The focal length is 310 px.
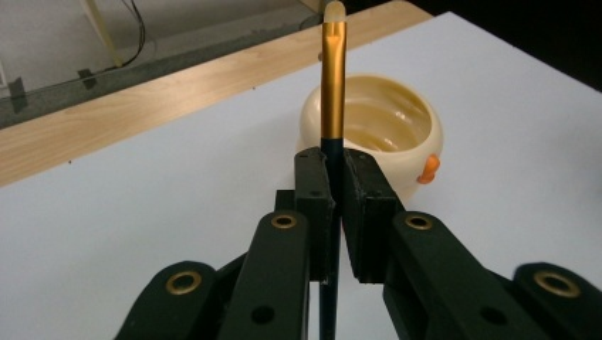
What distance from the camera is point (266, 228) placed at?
0.231 feet

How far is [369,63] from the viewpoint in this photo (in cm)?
42.2

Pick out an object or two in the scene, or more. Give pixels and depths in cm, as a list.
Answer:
- pot (386, 128): 25.5 cm
- brush (331, 78): 9.3 cm

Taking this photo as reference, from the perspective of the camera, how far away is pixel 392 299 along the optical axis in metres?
0.076

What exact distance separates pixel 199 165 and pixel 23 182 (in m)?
0.148

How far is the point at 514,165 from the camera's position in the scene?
0.332 m

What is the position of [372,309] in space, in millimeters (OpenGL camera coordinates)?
(53, -104, -229)

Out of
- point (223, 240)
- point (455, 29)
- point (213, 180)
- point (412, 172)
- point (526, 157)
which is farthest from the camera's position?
point (455, 29)

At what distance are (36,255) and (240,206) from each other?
0.507 feet

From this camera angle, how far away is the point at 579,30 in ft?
2.693

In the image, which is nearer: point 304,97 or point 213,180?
point 213,180

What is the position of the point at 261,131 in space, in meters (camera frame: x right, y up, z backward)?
(-0.041, 0.041, -0.325)

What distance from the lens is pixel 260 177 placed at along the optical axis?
0.290 metres

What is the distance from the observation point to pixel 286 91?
36.7 cm

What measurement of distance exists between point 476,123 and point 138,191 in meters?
0.373

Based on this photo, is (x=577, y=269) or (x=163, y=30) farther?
(x=163, y=30)

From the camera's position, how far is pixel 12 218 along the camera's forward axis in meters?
0.245
